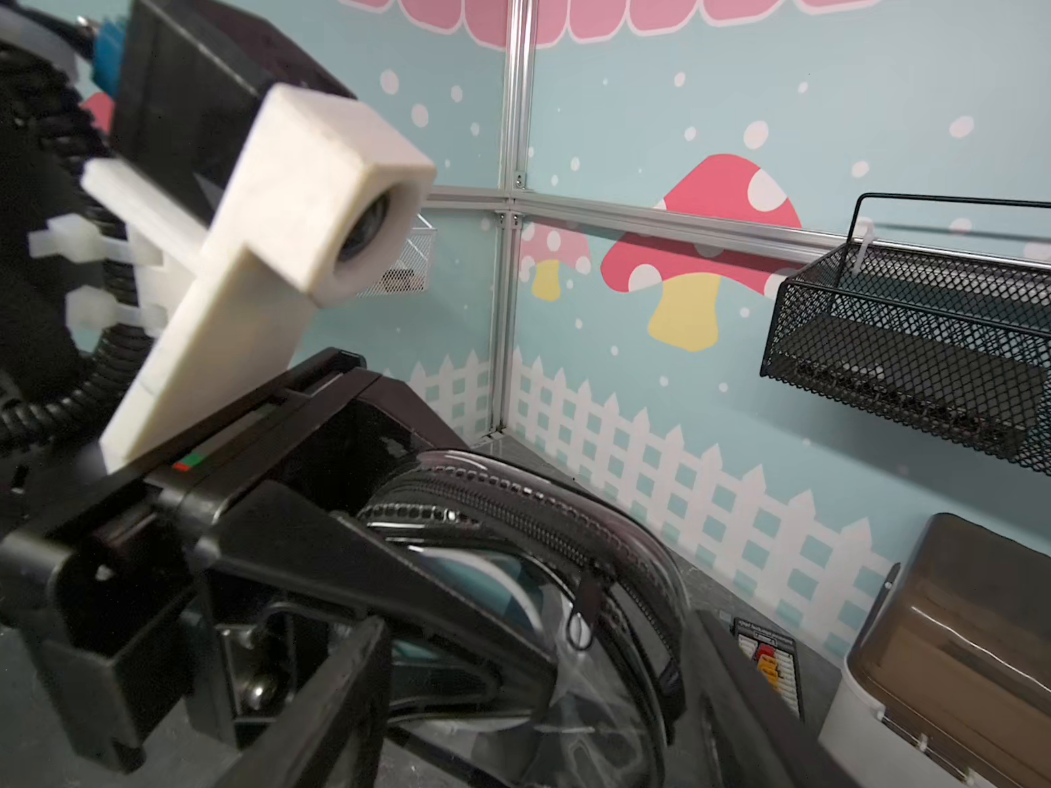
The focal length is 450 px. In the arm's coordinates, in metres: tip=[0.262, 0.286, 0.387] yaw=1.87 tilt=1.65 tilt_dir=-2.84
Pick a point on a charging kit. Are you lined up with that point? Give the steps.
Charging kit: pixel (439, 675)
Spot straight below the gripper: (529, 676)
Gap right in the image ≈ -0.019 m
Gap up in the image ≈ 0.005 m
Image right, in the arm's axes = (cos(yaw), sin(yaw)) = (cos(1.87), sin(1.87)) = (-0.295, 0.956)
Image up, in the arm's axes = (-sin(yaw), cos(yaw)) = (-0.956, -0.295)
Move = gap right × image right + gap up × image up = -0.019 × (-0.295, 0.956) + 0.005 × (-0.956, -0.295) = (0.001, -0.020) m
Goal = tip + move = (0.262, 0.286) + (0.001, -0.020) = (0.263, 0.266) m
Length of the move = √(0.001² + (-0.020)²) = 0.02002 m
Lined up (within 0.02 m)? 0.02002 ≥ 0.02, so no
